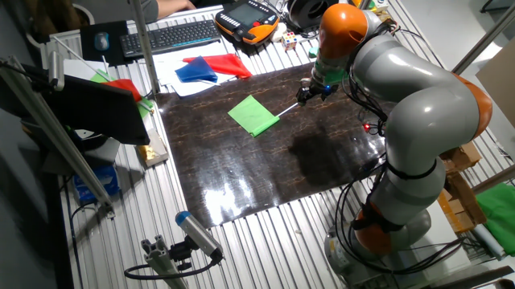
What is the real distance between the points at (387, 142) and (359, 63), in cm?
22.2
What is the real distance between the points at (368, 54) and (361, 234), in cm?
46.1
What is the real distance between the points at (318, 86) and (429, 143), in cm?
54.6
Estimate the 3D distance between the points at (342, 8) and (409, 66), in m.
0.259
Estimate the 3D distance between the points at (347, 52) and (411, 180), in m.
0.402
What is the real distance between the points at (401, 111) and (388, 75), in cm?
13.2
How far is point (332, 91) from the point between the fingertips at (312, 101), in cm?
8.3
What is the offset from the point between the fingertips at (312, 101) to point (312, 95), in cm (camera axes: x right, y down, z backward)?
-1.2, -1.2, 8.2
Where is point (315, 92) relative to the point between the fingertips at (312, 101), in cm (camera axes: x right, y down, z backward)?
-0.5, -2.0, 8.8
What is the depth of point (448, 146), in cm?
72.2
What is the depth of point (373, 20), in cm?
99.9
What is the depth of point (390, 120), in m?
0.746
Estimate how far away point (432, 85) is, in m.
0.774
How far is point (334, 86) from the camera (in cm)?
127.1
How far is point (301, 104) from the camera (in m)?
1.315
